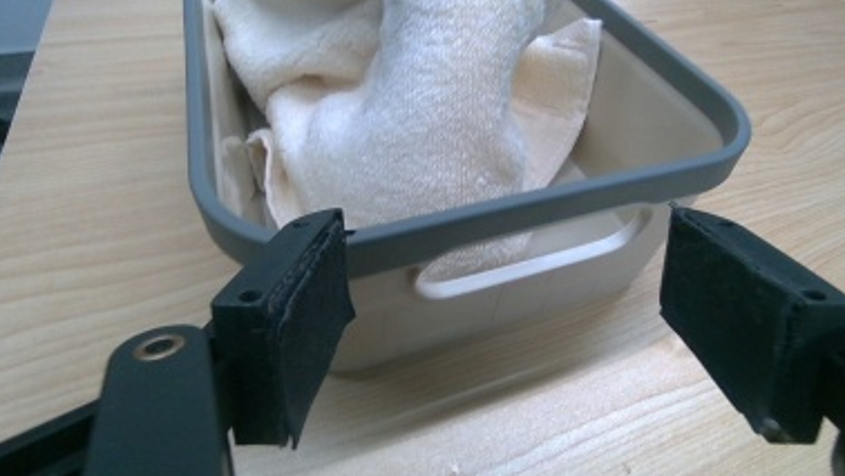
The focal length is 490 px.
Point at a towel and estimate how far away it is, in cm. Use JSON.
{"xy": [419, 94], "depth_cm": 14.9}
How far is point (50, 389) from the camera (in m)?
0.177
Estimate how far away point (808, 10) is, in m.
0.512
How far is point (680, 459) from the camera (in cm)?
18.0
